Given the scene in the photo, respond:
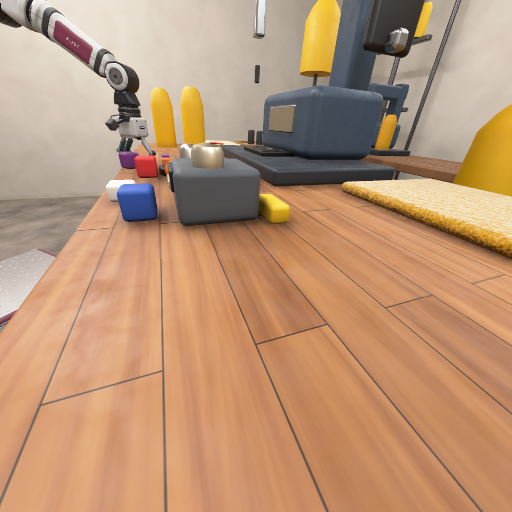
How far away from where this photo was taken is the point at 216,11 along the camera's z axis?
2.53 metres

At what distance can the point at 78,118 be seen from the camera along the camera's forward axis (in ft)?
8.42

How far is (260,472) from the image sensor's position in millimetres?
115

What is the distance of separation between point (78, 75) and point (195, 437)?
3577 millimetres

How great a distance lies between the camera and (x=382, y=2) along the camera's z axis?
2.014 ft

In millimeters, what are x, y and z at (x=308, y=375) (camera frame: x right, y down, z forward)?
(38, 86, 161)

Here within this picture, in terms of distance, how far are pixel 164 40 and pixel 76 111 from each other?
1267 millimetres

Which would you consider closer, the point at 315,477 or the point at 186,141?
the point at 315,477

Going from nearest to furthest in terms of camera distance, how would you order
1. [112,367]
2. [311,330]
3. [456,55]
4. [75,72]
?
1. [112,367]
2. [311,330]
3. [456,55]
4. [75,72]

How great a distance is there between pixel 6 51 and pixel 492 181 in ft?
12.84

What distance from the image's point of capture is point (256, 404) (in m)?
0.14

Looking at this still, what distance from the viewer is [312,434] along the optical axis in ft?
0.43

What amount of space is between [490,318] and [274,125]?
3.136 ft

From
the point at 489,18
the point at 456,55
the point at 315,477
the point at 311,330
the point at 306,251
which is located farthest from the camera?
the point at 456,55

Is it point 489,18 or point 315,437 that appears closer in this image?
point 315,437

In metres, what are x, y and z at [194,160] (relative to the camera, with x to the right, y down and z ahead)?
(-0.096, -0.149, 0.349)

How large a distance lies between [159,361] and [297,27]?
13.346 feet

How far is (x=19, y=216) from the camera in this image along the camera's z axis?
7.518ft

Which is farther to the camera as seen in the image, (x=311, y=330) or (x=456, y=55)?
(x=456, y=55)

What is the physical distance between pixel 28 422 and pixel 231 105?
3.60 m

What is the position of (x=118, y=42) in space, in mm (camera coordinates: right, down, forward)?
(-1461, -2269, 2386)

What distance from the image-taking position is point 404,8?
64.0 cm

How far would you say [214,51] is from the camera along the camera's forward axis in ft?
8.83
